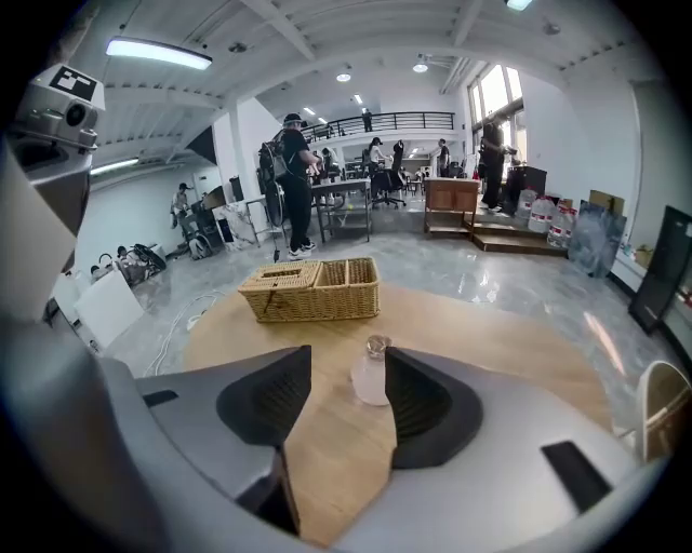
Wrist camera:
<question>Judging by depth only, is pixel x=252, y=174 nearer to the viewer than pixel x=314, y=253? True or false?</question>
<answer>False.</answer>
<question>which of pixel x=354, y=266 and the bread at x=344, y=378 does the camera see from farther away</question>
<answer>No bread in view, so I can't say.</answer>
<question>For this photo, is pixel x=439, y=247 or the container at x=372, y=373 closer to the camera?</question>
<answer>The container at x=372, y=373.</answer>
